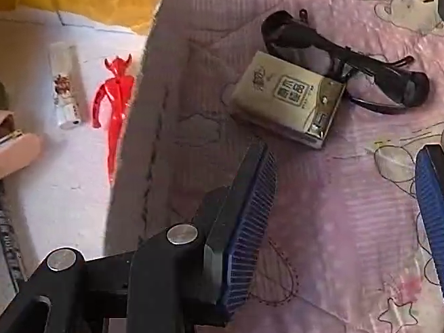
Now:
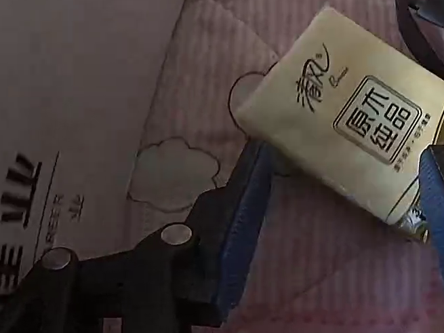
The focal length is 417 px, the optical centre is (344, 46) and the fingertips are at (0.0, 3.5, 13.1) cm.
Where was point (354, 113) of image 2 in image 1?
[279, 89]
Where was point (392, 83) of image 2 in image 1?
[295, 76]
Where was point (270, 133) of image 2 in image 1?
[242, 104]
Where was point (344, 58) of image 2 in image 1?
[272, 69]
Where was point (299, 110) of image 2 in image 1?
[255, 92]
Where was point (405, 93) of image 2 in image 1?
[301, 79]
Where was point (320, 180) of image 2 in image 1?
[267, 118]
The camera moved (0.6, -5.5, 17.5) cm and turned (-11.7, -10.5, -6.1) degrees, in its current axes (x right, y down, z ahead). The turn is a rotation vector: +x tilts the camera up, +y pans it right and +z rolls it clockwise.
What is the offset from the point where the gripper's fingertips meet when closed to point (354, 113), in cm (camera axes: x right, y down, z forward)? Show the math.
In image 1: (279, 89)
Lens distortion: small
Corrected for the turn = (279, 89) rotated by (11.7, 10.5, 6.1) degrees = (356, 0)
Disparity in y = 0 − 113 = -113 px
Pixels from centre = 0 − 46 = -46 px
Depth = (focal length × move down − pixels from centre × move ahead) ÷ disparity = (417 × (-5.5) − (-46) × 17.5) ÷ (-113) = (-2293.5 − (-805)) ÷ (-113) = -1488.5 ÷ (-113) = 13.2 cm
Right of the camera = (x − centre x) × depth ÷ focal length = (354 − 344) × 13.2 ÷ 417 = 0.3 cm
Down from the camera = (y − centre y) × depth ÷ focal length = (113 − 46) × 13.2 ÷ 417 = 2.1 cm
Offset = (right, down, depth) − fingertips = (0.3, 2.1, 13.2) − (0.0, 3.5, 13.1) = (0.3, -1.4, 0.1) cm
Would closing now pinch that exact spot? maybe
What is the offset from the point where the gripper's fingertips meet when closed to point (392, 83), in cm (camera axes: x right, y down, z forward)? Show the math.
In image 1: (295, 76)
Lens distortion: small
Corrected for the turn = (295, 76) rotated by (11.7, 10.5, 6.1) degrees = (373, -11)
Disparity in y = -11 − 83 = -94 px
Pixels from centre = -11 − 46 = -57 px
Depth = (focal length × move down − pixels from centre × move ahead) ÷ disparity = (417 × (-5.5) − (-57) × 17.5) ÷ (-94) = (-2293.5 − (-997.5)) ÷ (-94) = -1296 ÷ (-94) = 13.8 cm
Right of the camera = (x − centre x) × depth ÷ focal length = (392 − 344) × 13.8 ÷ 417 = 1.6 cm
Down from the camera = (y − centre y) × depth ÷ focal length = (83 − 46) × 13.8 ÷ 417 = 1.2 cm
Offset = (right, down, depth) − fingertips = (1.6, 1.2, 13.8) − (0.0, 3.5, 13.1) = (1.6, -2.3, 0.7) cm
Would closing now pinch that exact spot? no
